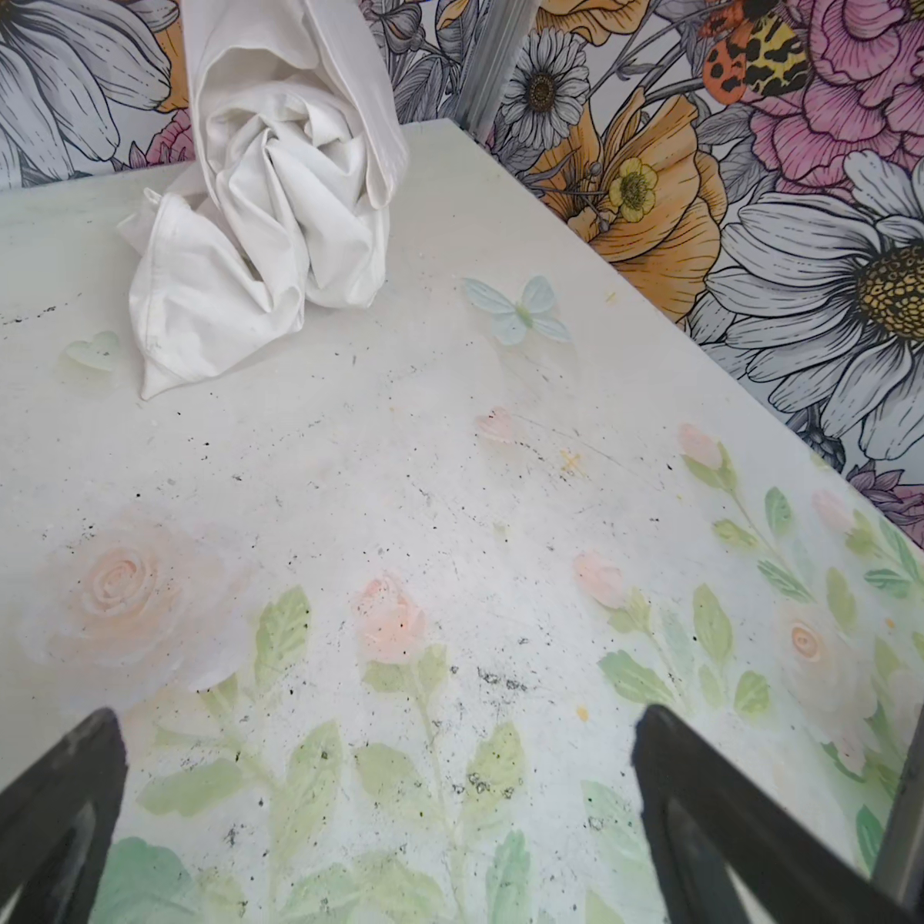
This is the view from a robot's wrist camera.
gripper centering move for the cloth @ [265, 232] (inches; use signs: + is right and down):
(-3, -2)
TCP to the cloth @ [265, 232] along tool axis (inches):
12
